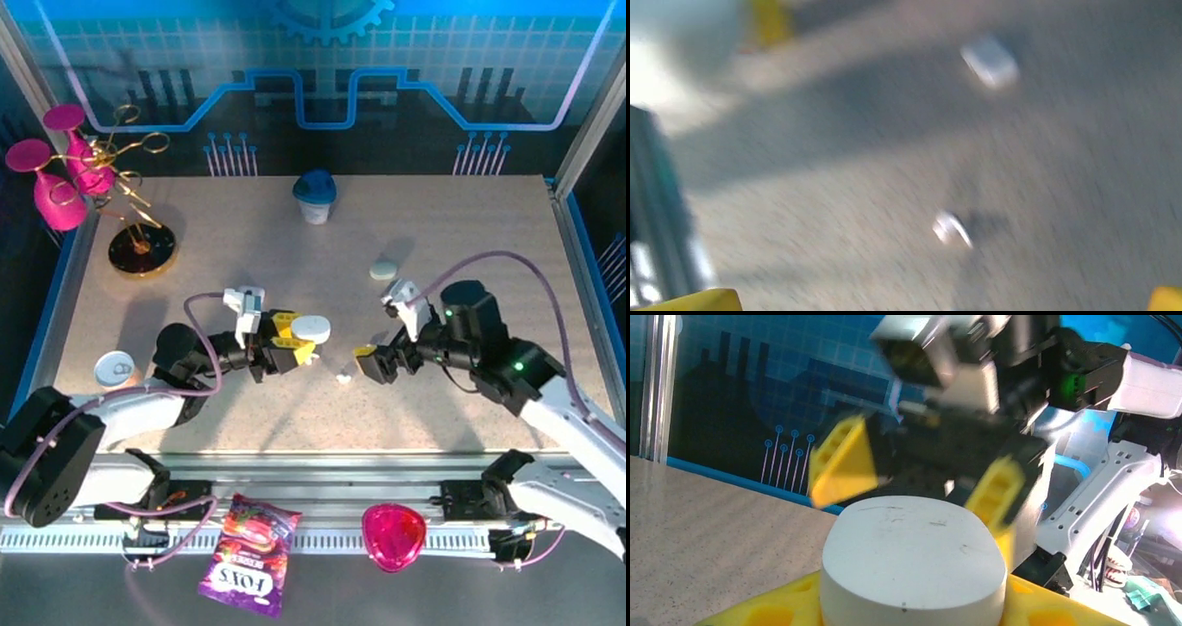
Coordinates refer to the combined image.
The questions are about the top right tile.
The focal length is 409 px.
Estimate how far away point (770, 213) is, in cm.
37.4
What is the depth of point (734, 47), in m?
0.10
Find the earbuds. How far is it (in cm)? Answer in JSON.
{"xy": [951, 229], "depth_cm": 33.9}
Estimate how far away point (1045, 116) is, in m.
0.40
